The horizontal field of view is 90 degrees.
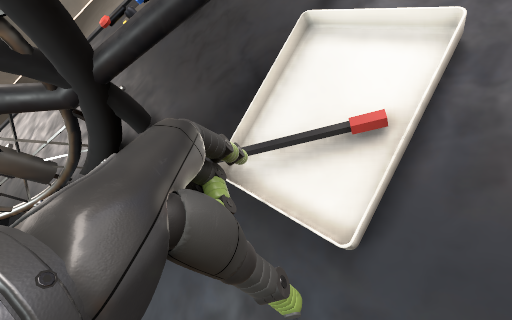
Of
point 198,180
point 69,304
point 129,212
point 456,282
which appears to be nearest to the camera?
point 69,304

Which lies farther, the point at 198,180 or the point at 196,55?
the point at 196,55

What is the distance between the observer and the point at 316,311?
0.281 meters

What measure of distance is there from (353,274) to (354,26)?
34.6 cm

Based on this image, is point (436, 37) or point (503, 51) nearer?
point (503, 51)

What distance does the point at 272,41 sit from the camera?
1.567 feet

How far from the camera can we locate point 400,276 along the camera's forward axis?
0.255 meters

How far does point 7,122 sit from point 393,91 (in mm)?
1625

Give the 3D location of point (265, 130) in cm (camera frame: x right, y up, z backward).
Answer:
(1.5, 4.7, -40.4)

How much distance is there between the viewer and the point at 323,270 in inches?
11.50

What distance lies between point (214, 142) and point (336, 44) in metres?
0.323

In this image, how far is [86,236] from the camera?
0.066 m

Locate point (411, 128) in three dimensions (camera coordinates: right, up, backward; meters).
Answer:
(0.166, 0.034, -0.273)

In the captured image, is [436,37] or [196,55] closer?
[436,37]

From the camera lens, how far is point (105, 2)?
165.12 inches

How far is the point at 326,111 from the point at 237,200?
0.184m

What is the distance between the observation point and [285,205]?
34.0cm

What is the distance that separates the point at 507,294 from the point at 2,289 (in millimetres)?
319

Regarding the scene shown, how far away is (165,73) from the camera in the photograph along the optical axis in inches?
25.07

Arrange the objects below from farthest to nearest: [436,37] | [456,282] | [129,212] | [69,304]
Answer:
[436,37] → [456,282] → [129,212] → [69,304]

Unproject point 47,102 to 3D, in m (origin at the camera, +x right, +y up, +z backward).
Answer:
(-0.380, 0.105, -0.467)

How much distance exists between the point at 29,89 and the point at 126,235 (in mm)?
551

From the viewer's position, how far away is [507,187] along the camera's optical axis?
0.238 meters
